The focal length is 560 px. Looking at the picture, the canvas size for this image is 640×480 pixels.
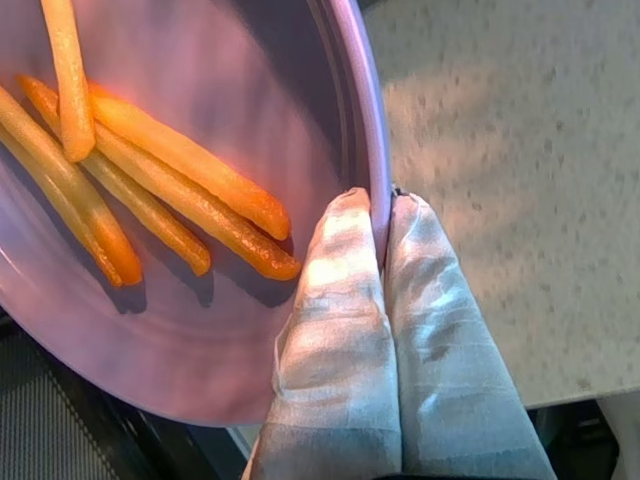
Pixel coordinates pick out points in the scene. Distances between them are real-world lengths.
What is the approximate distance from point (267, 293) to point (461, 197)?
0.325 ft

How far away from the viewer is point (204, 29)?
16.8 cm

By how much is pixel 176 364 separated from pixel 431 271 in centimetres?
13.4

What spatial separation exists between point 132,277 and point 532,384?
0.179 metres

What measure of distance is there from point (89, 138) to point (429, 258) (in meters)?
0.131

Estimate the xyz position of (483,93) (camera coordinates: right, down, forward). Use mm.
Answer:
(65, -58, 220)

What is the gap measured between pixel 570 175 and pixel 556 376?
90 mm

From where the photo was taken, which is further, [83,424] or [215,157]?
[83,424]

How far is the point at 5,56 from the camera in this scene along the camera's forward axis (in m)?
0.202

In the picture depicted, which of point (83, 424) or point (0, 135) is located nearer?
point (0, 135)

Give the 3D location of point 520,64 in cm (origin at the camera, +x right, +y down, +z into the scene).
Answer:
(7.6, -6.7, 20.9)

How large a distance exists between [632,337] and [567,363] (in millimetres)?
29

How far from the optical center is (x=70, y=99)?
180mm

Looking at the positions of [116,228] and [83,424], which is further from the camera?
[83,424]

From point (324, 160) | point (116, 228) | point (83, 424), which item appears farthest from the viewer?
point (83, 424)

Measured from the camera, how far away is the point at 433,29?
22.2 centimetres

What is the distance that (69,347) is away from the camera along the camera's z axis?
0.694 ft

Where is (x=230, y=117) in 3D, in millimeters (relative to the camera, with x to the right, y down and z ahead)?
(-28, -39, 175)

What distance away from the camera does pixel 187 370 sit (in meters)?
0.203

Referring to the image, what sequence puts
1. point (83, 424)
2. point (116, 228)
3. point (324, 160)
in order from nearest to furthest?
point (324, 160), point (116, 228), point (83, 424)

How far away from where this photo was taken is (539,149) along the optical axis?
21.6cm

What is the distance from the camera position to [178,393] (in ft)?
0.652

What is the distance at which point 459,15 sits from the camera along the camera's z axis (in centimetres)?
21.5
